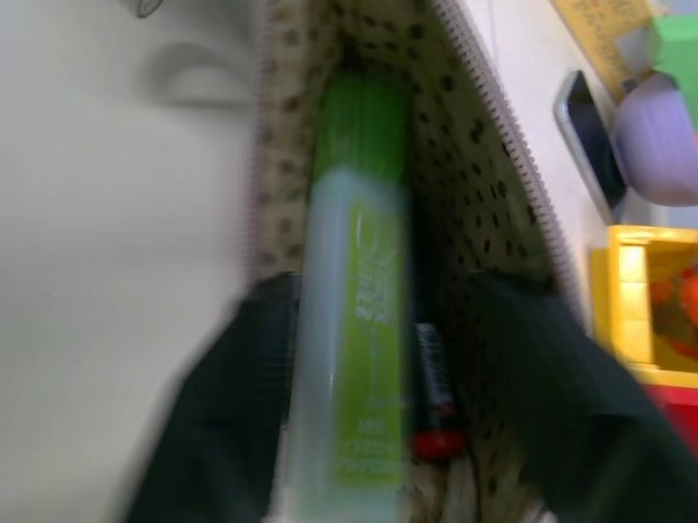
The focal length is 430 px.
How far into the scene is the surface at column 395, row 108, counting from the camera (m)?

approx. 0.126 m

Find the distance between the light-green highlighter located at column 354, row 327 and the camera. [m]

approx. 0.106 m

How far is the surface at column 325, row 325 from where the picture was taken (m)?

approx. 0.104 m

